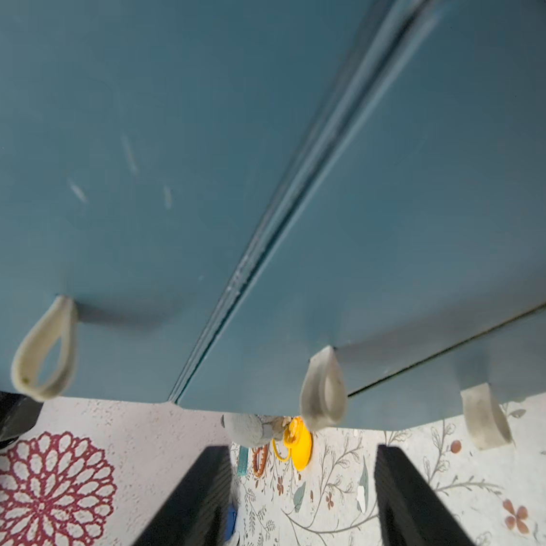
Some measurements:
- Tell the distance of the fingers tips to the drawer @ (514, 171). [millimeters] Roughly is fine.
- 87 mm
